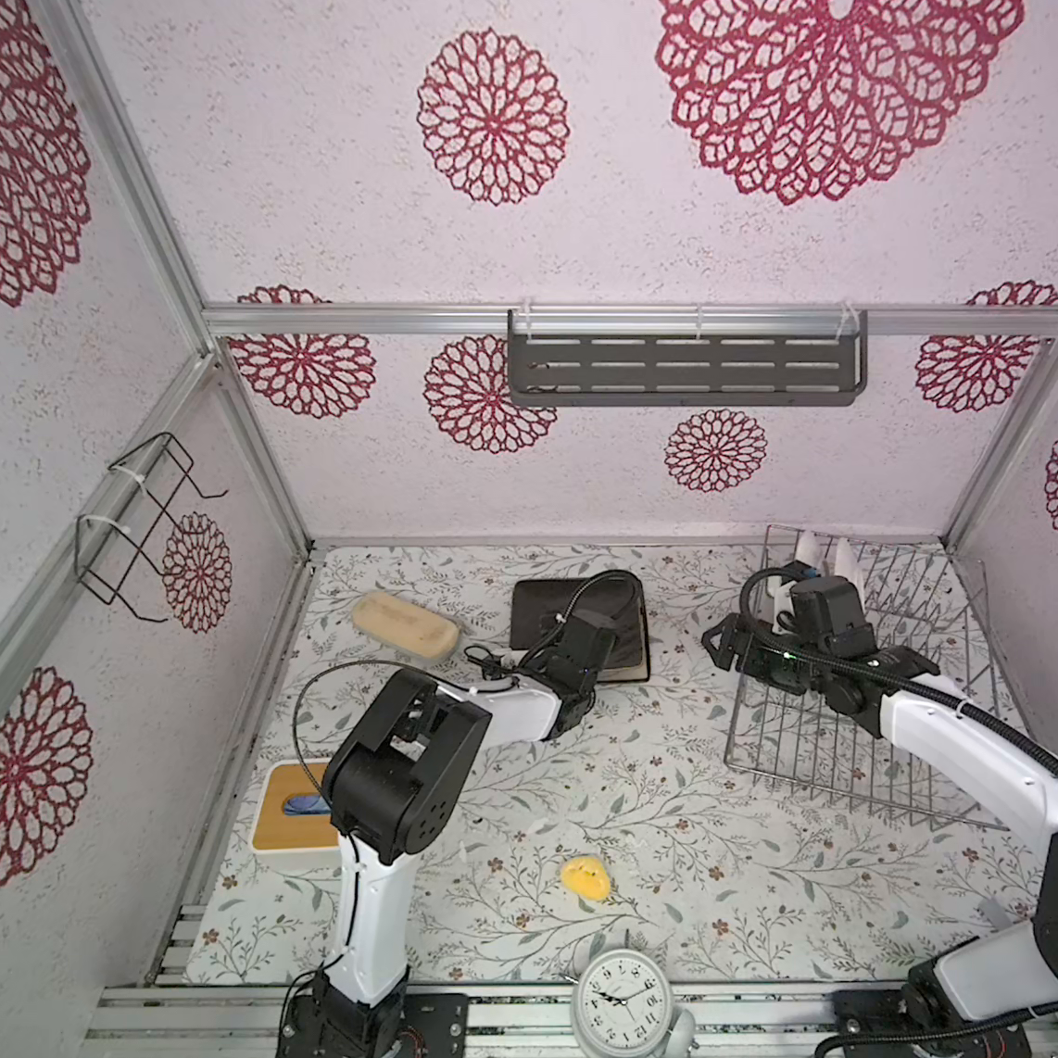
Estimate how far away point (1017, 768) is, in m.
0.503
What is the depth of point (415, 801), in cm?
53.1
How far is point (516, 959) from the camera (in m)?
0.809
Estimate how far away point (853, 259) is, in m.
0.902
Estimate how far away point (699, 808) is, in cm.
92.5
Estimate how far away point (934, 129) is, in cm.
78.9
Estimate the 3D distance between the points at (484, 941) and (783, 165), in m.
0.988
